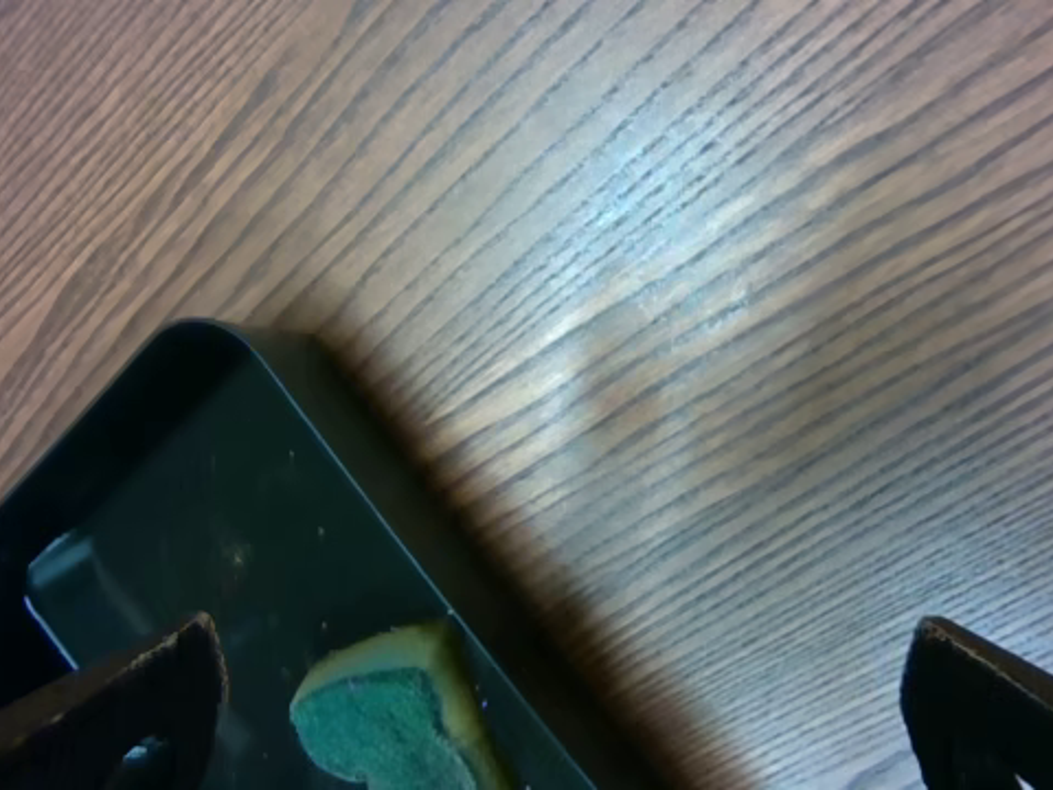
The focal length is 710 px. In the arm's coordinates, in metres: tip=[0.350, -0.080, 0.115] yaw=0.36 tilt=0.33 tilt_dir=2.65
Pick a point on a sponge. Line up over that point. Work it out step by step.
Sponge: at (382, 712)
Going straight down, the gripper lands at: (651, 436)
Error right in the picture ≈ -0.076 m
Error up in the picture ≈ -0.085 m
Picture right, in the arm's axes = (cos(yaw), sin(yaw)) = (cos(0.36), sin(0.36)) = (0.936, 0.352)
Picture up, in the arm's axes = (-sin(yaw), cos(yaw)) = (-0.352, 0.936)
Move = error right × picture right + error up × picture up = -0.076 × (0.936, 0.352) + (-0.085) × (-0.352, 0.936) = (-0.041, -0.106) m
Goal = tip + move = (0.350, -0.080) + (-0.041, -0.106) = (0.309, -0.186) m
Distance to move = √((-0.041)² + (-0.106)²) = 0.114 m
Lined up before the move (within 0.02 m)? 0.114 ≥ 0.02, so no
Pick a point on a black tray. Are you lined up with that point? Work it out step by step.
Black tray: at (227, 501)
Going straight down, the gripper lands at: (651, 436)
Error right in the picture ≈ -0.147 m
Error up in the picture ≈ -0.033 m
Picture right, in the arm's axes = (cos(yaw), sin(yaw)) = (cos(0.36), sin(0.36)) = (0.936, 0.352)
Picture up, in the arm's axes = (-sin(yaw), cos(yaw)) = (-0.352, 0.936)
Move = error right × picture right + error up × picture up = -0.147 × (0.936, 0.352) + (-0.033) × (-0.352, 0.936) = (-0.126, -0.083) m
Goal = tip + move = (0.350, -0.080) + (-0.126, -0.083) = (0.224, -0.163) m
Distance to move = √((-0.126)² + (-0.083)²) = 0.151 m
Lined up (within 0.02 m)? 0.151 ≥ 0.02, so no
